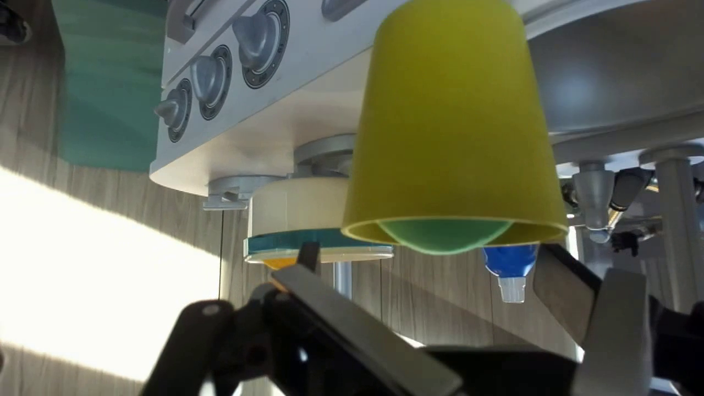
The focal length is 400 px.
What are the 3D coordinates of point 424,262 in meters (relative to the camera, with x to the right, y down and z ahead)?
(0.407, 0.359, 2.343)

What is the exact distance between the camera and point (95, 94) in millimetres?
1705

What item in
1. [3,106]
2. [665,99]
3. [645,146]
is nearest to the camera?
[665,99]

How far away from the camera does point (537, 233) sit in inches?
5.60

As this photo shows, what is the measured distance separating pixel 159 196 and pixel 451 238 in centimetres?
201.9

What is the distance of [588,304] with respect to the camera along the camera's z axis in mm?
127

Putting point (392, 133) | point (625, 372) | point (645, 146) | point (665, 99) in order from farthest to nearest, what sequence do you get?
point (645, 146) > point (665, 99) > point (392, 133) > point (625, 372)

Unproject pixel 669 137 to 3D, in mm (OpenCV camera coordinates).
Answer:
(199, -40, 256)

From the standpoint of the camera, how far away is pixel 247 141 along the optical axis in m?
0.297

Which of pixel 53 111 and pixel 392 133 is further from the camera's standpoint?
pixel 53 111

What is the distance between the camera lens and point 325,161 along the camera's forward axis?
11.98 inches

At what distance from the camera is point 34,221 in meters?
1.662

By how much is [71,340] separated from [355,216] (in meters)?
2.015

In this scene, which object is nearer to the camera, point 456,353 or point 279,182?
point 456,353

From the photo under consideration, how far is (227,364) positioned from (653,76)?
0.837 ft

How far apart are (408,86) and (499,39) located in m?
0.035

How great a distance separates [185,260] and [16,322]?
0.653 m

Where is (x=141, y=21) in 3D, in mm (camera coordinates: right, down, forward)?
(-745, -625, 1412)

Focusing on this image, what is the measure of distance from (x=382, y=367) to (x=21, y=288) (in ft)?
6.754

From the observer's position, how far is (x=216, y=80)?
0.298 m

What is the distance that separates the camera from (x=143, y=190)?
6.176 feet

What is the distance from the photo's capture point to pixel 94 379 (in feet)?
5.538

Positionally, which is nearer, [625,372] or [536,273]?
[625,372]
